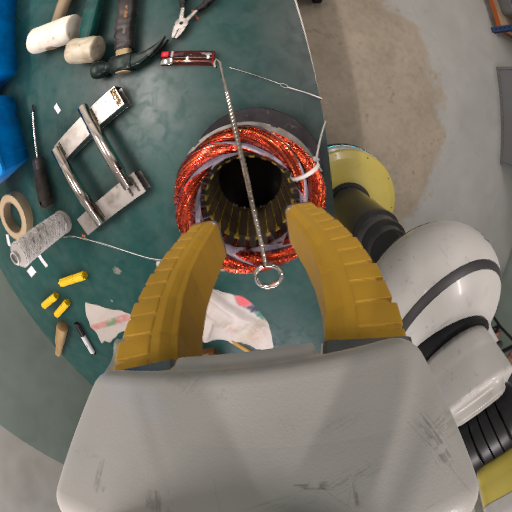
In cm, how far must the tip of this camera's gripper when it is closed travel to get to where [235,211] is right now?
16.1

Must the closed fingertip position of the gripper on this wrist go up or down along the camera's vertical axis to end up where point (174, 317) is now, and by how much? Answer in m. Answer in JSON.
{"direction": "down", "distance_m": 0.039}

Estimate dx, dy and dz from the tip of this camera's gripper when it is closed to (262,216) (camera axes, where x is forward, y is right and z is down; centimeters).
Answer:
(14.2, 0.9, -3.4)

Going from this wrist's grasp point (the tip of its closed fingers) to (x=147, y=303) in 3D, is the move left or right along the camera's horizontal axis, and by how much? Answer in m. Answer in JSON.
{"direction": "left", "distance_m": 0.044}

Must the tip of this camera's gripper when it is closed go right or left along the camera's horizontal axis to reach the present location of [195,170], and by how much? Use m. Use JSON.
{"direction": "left", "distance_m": 0.051}

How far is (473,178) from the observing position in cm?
105.3

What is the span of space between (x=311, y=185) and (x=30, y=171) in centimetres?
54.3

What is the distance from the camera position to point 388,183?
2.782 ft

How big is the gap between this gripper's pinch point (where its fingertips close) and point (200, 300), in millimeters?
67

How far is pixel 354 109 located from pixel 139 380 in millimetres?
1230

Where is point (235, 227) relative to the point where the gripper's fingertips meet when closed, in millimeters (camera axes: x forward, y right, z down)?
(111, -23, -17)

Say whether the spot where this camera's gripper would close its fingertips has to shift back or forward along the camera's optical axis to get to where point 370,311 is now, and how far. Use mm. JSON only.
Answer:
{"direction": "back", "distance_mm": 101}

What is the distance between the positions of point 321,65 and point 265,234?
1037mm

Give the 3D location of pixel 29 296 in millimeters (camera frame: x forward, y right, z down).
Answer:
(501, -676, 121)

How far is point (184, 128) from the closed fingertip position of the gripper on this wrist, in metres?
0.260

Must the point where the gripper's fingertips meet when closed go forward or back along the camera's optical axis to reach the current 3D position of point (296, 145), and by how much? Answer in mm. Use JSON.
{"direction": "forward", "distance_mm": 24}

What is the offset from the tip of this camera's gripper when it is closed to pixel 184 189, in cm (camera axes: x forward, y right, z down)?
(3.2, -6.1, -4.1)

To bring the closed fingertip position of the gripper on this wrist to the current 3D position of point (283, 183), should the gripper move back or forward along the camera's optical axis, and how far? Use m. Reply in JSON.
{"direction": "forward", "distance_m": 0.137}

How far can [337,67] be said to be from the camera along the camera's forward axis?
2.721ft

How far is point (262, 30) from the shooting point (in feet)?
0.815
